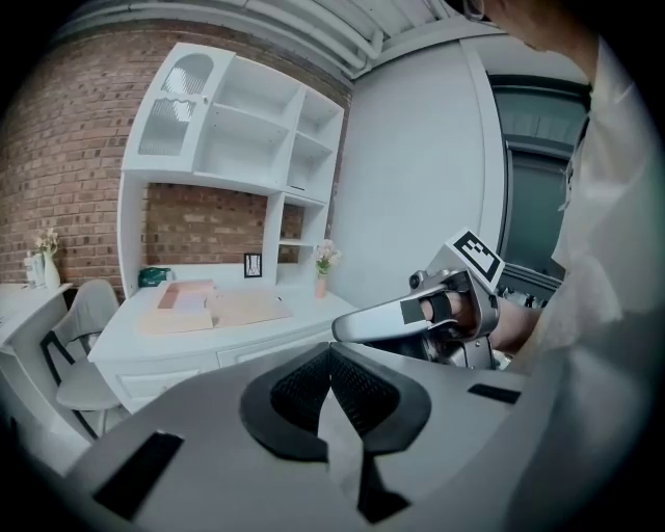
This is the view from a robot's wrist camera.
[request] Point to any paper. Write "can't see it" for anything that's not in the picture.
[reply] (191, 302)
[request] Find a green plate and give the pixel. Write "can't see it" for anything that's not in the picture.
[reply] can't see it
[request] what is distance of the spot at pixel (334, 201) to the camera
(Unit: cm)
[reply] 124.0 centimetres
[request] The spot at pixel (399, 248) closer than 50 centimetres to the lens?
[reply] no
